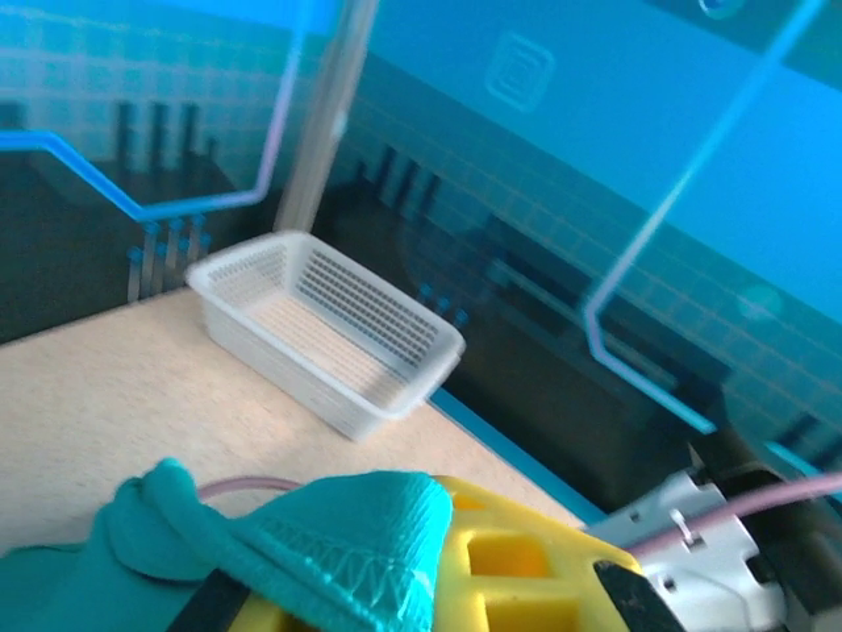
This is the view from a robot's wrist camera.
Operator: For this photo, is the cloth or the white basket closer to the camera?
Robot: the cloth
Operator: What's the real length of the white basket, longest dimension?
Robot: 14.0 in
